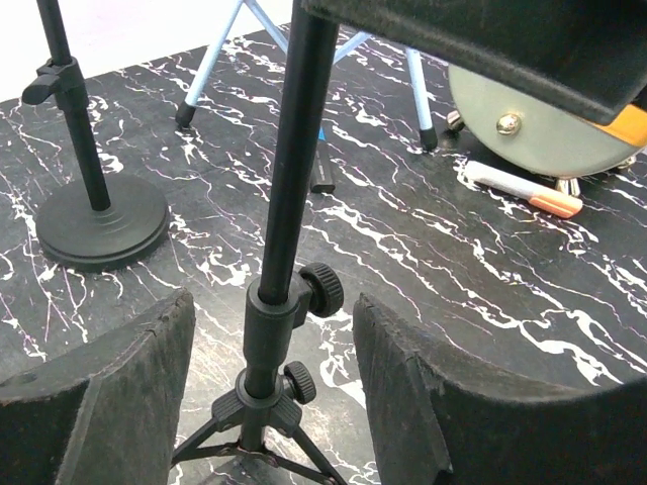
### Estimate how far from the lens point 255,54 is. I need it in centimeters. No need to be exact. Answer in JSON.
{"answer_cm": 65}

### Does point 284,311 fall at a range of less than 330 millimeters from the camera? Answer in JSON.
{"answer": true}

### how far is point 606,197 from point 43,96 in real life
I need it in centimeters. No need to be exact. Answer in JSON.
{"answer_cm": 55}

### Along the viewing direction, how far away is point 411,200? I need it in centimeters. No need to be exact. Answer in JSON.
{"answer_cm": 46}

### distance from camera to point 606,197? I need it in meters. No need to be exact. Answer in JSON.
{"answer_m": 0.51}

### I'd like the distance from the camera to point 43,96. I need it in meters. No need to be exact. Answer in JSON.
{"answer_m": 0.25}

